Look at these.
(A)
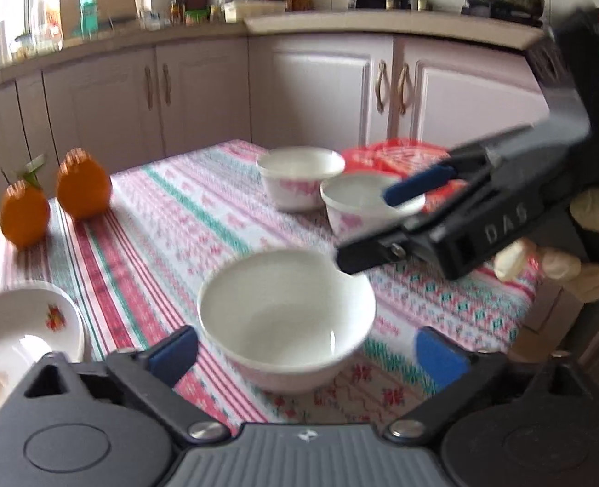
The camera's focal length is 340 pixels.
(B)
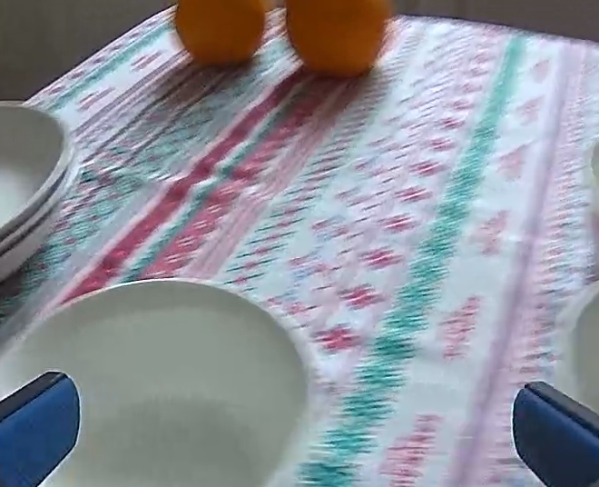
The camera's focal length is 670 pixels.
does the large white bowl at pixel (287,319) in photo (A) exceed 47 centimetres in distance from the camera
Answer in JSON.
{"result": false}
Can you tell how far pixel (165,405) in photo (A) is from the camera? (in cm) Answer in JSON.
{"result_cm": 6.6}
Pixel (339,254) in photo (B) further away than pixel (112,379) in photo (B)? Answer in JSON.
{"result": true}
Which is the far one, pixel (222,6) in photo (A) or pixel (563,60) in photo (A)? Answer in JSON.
{"result": "pixel (222,6) in photo (A)"}
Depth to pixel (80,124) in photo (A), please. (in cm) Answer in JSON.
{"result_cm": 84.4}
